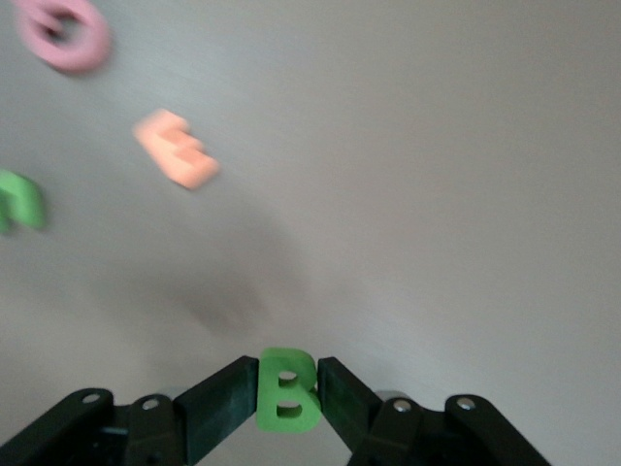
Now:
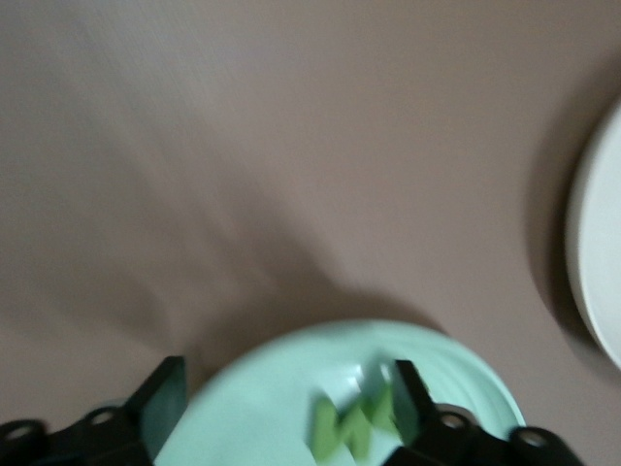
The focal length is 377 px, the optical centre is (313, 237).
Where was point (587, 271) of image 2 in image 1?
out of view
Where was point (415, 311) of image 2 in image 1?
out of view
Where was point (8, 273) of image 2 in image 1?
out of view
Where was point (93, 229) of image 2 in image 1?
out of view
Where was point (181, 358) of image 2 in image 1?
on the gripper
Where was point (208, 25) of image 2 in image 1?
[519, 403]
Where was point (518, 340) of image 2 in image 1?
out of view
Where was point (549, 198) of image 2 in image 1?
out of view
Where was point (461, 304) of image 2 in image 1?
out of view
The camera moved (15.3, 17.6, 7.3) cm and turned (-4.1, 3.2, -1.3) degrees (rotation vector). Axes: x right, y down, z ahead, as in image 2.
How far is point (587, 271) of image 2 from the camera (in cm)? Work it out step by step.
Same point in image 1: out of view, so can't triangulate
Depth by eye ~ 21.4 cm
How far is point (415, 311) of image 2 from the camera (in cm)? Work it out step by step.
Same point in image 1: out of view, so can't triangulate
Depth by eye ~ 20.0 cm
